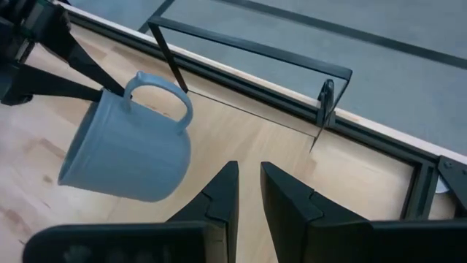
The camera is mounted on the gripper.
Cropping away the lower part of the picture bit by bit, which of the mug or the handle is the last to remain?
the handle
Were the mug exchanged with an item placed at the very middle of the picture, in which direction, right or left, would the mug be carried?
right
